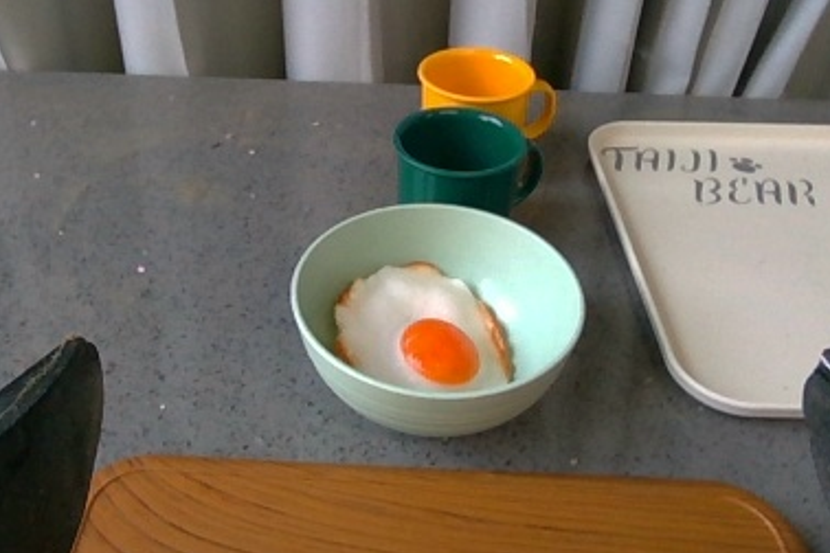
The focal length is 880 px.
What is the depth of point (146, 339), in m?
0.444
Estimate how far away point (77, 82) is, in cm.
69.9
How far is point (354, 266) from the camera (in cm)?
43.6
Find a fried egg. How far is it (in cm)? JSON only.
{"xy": [416, 328], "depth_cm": 41.2}
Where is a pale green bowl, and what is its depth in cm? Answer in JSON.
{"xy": [517, 273], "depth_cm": 43.4}
